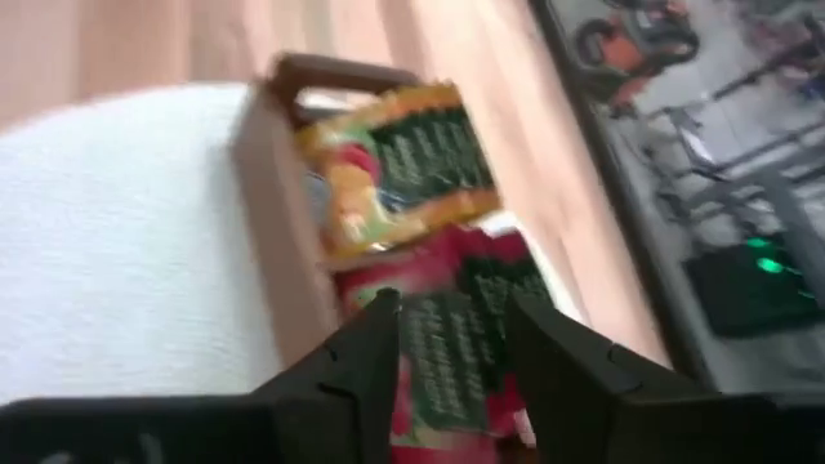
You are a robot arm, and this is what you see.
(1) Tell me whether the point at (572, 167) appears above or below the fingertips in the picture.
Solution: above
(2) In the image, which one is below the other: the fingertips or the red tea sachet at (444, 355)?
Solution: the red tea sachet at (444, 355)
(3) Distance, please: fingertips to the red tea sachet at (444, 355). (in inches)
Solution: 1.4
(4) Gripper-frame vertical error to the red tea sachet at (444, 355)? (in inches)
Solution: 1.2 down
